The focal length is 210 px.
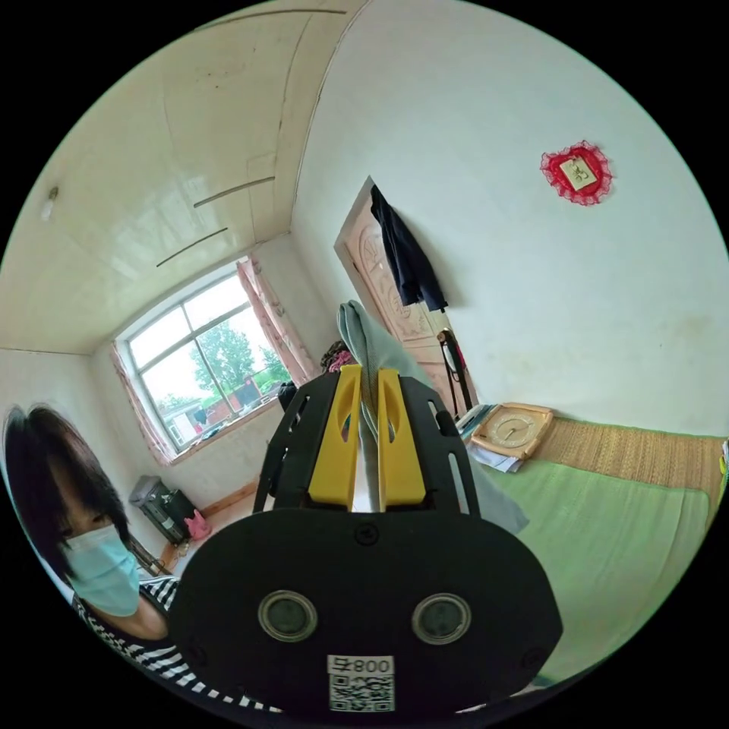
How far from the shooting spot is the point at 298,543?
0.041 meters

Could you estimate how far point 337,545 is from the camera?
4.2 cm

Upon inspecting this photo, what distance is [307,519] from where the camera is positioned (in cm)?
4.7
